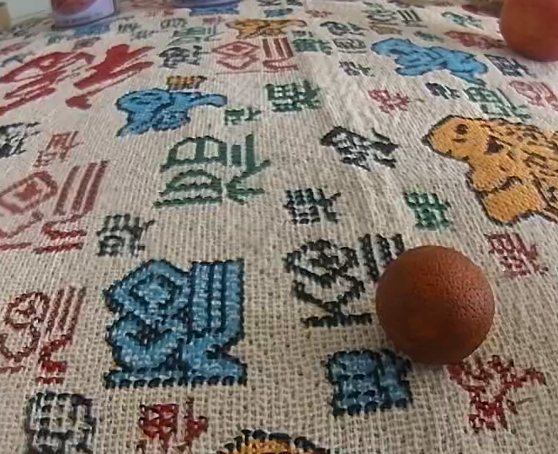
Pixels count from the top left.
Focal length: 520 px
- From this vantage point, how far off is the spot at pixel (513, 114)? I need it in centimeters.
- 26.4 cm.
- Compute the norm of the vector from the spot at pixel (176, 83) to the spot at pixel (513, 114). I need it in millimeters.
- 188 mm.
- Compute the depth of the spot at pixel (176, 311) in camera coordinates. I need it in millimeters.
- 153 mm.
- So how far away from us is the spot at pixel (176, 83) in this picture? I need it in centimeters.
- 29.4 cm.
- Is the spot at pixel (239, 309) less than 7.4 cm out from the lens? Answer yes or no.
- No.
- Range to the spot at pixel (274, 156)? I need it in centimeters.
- 22.1 cm.
